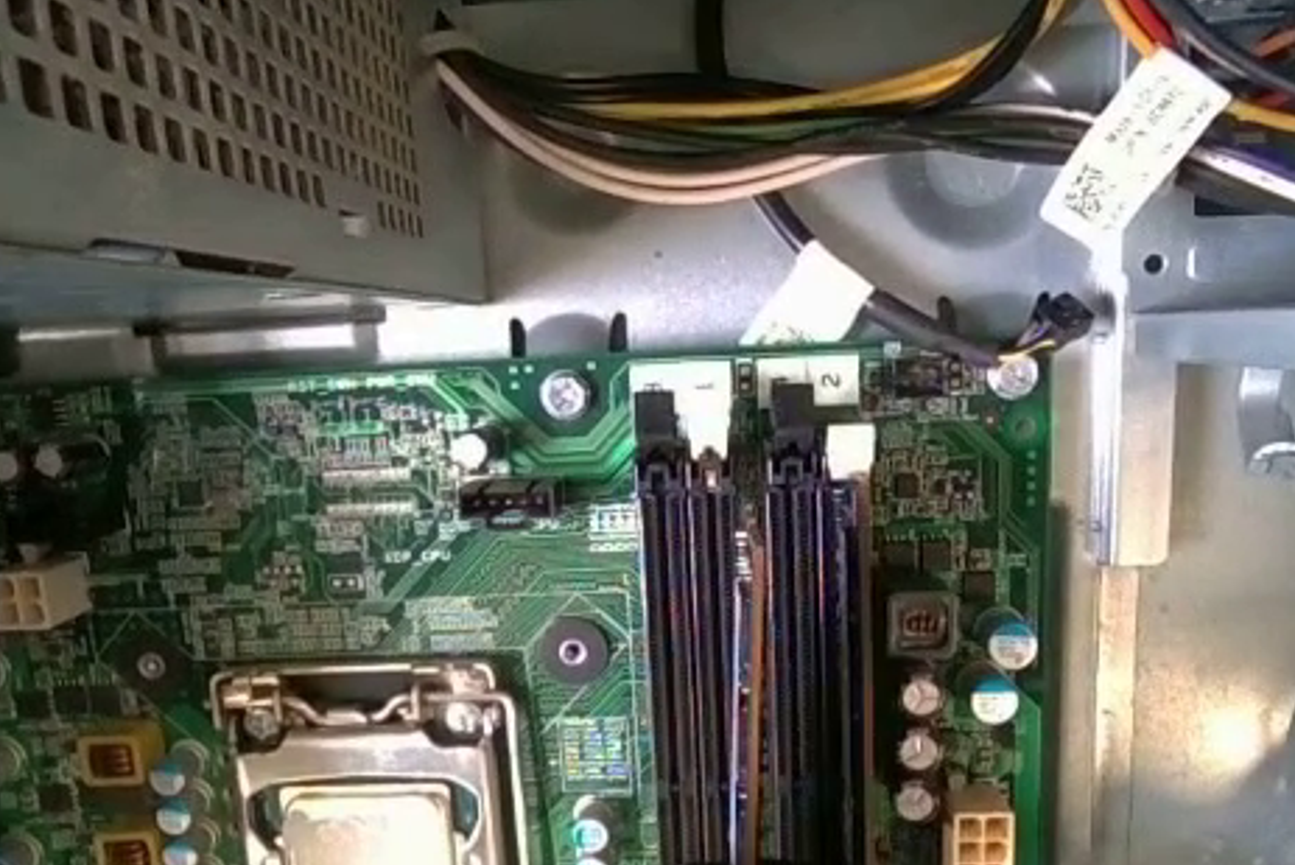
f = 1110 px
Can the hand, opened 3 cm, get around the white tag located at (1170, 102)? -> yes
